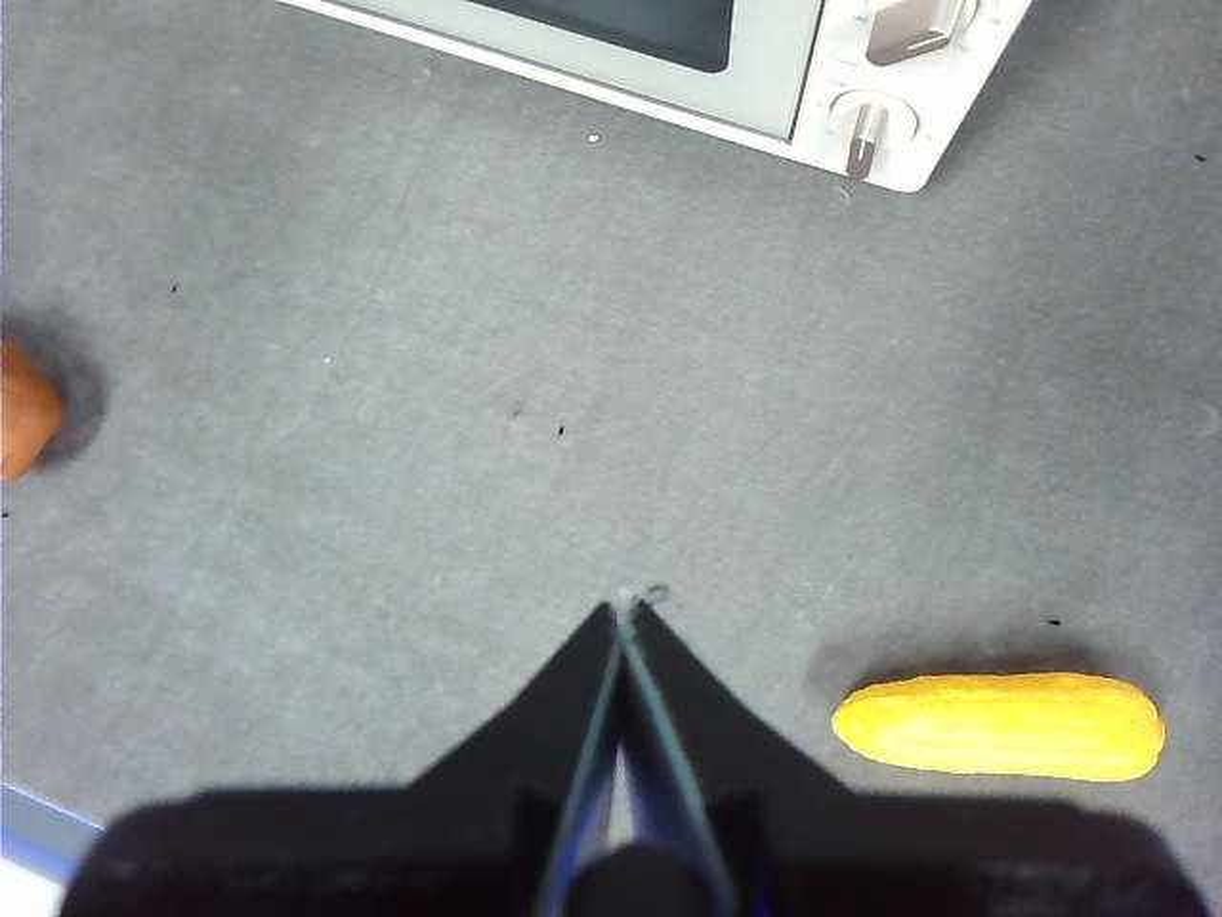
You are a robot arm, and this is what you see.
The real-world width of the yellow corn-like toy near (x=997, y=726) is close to 1.6 inches.
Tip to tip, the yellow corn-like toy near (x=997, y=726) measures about 5.3 inches.
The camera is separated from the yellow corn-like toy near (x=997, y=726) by 14.1 inches.
